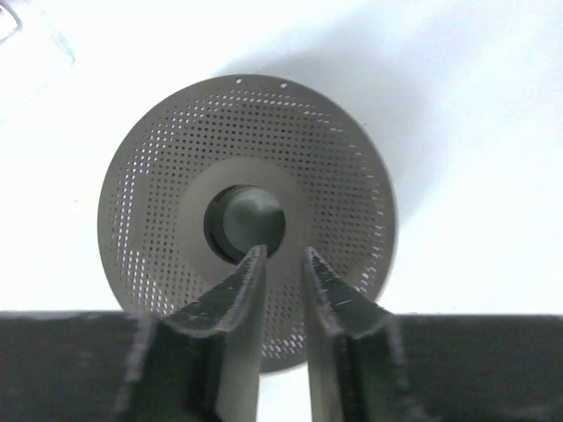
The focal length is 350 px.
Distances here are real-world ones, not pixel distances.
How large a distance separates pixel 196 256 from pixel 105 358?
0.666 ft

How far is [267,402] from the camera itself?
29.3 centimetres

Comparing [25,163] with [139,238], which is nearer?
[139,238]

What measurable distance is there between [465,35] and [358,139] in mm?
157

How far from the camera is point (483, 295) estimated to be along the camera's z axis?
0.285 metres

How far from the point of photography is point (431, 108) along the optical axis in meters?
0.288

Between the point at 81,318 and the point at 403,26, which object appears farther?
the point at 403,26

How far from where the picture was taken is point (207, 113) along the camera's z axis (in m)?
0.231

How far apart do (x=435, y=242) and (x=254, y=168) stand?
0.548 ft

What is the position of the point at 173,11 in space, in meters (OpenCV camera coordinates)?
(-0.093, -0.172, 0.299)

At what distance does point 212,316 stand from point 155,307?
17.4 centimetres

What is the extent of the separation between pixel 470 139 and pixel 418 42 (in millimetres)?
92

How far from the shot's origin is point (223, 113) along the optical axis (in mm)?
231

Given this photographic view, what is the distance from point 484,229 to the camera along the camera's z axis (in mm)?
285

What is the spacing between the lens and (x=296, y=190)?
22.8 cm

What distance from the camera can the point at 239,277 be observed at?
10.5cm

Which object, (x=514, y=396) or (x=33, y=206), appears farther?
(x=33, y=206)

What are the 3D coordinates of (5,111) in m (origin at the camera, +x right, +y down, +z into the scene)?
(-0.243, -0.088, 0.305)

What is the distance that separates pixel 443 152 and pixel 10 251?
15.18 inches

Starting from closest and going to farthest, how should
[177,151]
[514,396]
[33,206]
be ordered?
[514,396], [177,151], [33,206]

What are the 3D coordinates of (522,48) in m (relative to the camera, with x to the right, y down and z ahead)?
(0.201, -0.136, 0.285)

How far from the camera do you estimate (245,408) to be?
0.292 feet

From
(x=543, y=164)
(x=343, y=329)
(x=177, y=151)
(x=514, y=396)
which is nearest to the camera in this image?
(x=514, y=396)
